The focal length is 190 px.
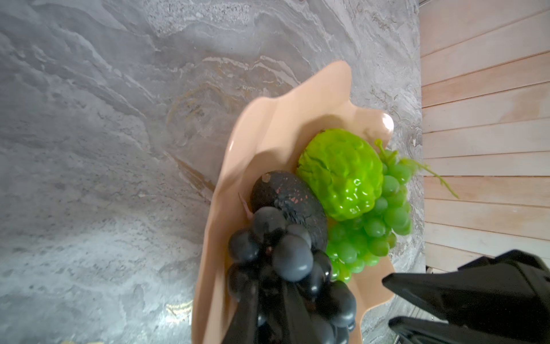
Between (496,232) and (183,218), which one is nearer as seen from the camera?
(183,218)

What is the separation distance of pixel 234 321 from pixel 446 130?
27.36 inches

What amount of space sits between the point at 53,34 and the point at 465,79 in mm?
728

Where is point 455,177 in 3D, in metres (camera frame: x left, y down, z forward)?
(-0.513, 0.000, 0.533)

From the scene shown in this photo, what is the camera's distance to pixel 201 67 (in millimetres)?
148

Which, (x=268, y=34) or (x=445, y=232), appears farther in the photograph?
(x=445, y=232)

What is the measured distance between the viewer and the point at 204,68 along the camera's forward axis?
0.150 meters

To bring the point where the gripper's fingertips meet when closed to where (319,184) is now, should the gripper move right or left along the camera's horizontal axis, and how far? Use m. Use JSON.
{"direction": "right", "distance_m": 0.041}

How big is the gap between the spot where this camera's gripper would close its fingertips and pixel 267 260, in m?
0.012

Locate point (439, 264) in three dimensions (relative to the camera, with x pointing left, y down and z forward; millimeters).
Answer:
(-534, 255, 605)

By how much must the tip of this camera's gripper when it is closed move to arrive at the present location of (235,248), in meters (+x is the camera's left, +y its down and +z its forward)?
(0.018, -0.015, 0.009)

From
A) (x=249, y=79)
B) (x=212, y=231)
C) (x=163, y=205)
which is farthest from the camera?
(x=249, y=79)

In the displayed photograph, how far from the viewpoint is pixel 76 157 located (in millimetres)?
107

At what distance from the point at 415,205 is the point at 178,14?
1.938 ft

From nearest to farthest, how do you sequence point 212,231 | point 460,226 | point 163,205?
point 212,231, point 163,205, point 460,226

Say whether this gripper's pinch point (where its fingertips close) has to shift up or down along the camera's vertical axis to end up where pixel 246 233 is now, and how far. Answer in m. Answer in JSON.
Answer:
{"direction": "up", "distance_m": 0.022}

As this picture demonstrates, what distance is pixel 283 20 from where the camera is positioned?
0.649ft

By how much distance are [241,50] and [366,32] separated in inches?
9.83

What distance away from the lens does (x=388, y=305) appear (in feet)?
1.293

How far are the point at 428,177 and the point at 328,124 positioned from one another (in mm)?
577

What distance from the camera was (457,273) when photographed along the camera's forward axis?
0.438ft

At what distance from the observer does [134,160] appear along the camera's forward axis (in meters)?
0.124

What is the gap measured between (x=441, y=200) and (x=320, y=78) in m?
0.647

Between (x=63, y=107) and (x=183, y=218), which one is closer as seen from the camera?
(x=63, y=107)

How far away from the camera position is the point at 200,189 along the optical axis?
0.150 meters

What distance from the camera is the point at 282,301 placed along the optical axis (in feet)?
0.268

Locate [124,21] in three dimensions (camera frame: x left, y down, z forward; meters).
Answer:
(0.089, -0.089, 0.118)
